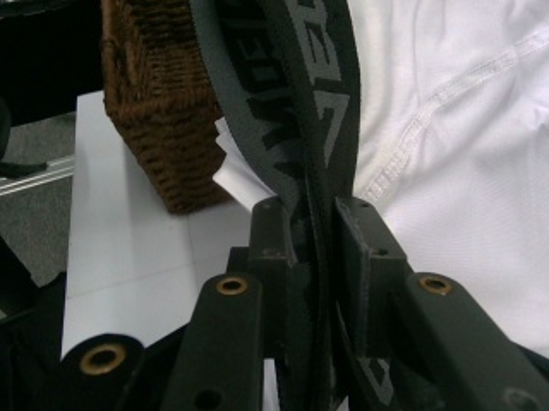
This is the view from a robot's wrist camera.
**how far is the spot at pixel (26, 59) from the spot at pixel (347, 351) in real life
(1) 1253 millimetres
(2) 2307 millimetres**
1

**Which is the closer of the two, the spot at pixel (26, 59) or the spot at pixel (167, 279)?
(1) the spot at pixel (167, 279)
(2) the spot at pixel (26, 59)**
1

**How far back from the spot at pixel (84, 187) is the spot at pixel (7, 278) along the optical axis?
(1) 266 millimetres
(2) 127 millimetres
(3) 88 millimetres
(4) 184 millimetres**
3

**So how much further back is the spot at pixel (347, 351) than the spot at pixel (472, 362), then?
(1) 64 millimetres
(2) 103 millimetres
(3) 25 millimetres
(4) 40 millimetres**
3

**Please report the distance between the lens and the spot at pixel (136, 98).
(1) 124 millimetres
(2) 197 millimetres
(3) 313 millimetres**
3

